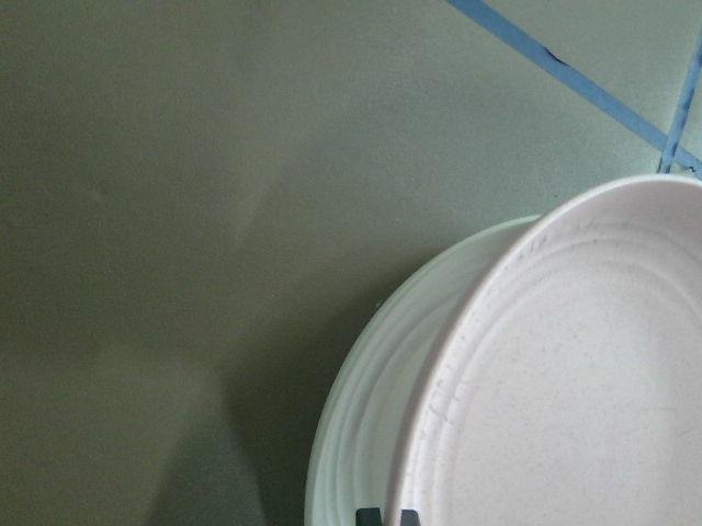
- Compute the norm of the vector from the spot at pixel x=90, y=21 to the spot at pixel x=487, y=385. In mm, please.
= 187
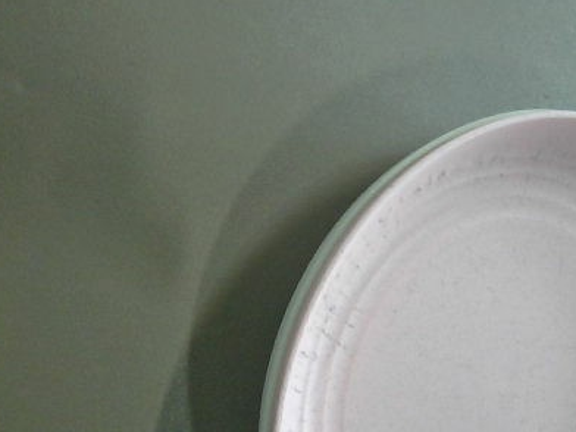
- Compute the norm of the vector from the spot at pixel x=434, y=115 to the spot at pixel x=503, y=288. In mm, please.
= 73
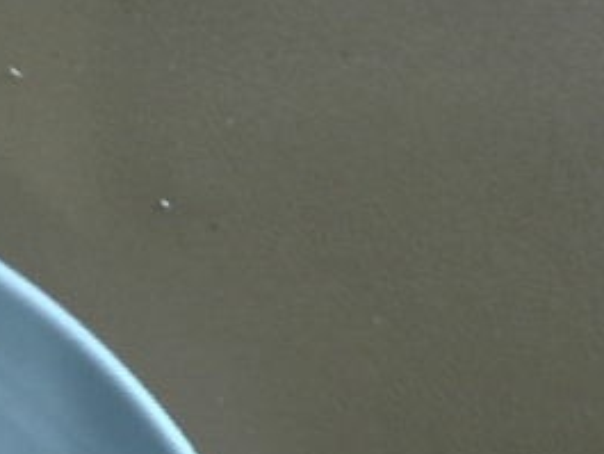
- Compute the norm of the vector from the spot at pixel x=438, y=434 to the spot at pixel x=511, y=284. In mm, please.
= 27
